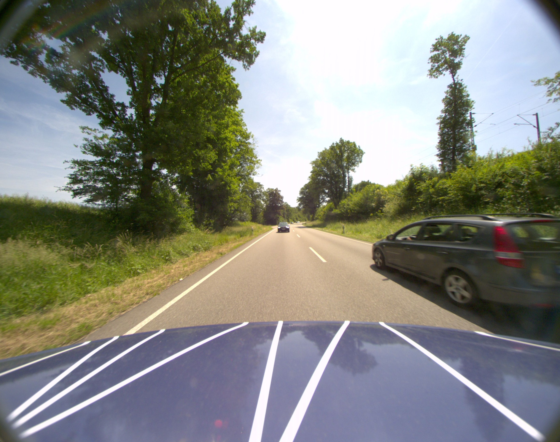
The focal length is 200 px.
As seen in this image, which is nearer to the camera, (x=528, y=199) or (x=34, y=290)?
(x=34, y=290)

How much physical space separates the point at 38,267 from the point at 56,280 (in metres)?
0.43

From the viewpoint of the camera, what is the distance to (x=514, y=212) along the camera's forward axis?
408 inches

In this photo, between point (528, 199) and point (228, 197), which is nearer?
point (528, 199)

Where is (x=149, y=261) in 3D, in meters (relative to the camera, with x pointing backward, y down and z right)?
(-7.18, 1.39, -4.81)

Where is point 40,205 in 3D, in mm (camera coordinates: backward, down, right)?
(-12337, -1122, -15115)

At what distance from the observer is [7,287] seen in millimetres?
4115

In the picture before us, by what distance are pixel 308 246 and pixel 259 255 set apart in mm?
4108

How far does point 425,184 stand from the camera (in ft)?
56.6

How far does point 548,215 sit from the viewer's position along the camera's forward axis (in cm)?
941

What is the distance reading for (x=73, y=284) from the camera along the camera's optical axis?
3.81 metres

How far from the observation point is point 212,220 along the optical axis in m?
19.2

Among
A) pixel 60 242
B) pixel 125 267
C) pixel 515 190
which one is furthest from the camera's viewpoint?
pixel 515 190

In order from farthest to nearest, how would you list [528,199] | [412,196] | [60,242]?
[412,196], [528,199], [60,242]

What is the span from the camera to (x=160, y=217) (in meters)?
11.1

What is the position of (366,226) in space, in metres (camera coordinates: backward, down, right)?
(-24.58, 0.46, 10.66)

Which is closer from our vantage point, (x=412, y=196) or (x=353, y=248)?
(x=353, y=248)

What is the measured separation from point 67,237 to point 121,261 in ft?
8.92

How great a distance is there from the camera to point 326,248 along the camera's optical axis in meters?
11.5

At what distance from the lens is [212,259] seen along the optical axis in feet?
29.1

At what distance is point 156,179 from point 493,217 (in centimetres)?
1943

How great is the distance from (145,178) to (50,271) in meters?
8.75

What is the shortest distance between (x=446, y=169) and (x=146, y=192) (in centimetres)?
3419
